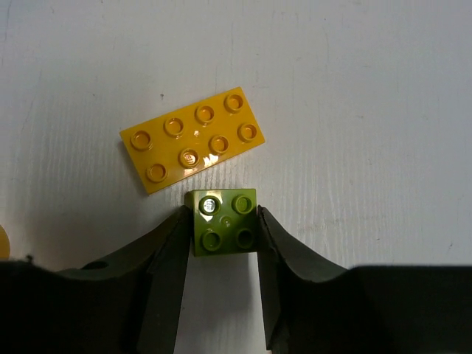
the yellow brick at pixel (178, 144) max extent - 0.062 m
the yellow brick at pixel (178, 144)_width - 0.030 m
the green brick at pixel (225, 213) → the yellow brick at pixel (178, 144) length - 0.039 m
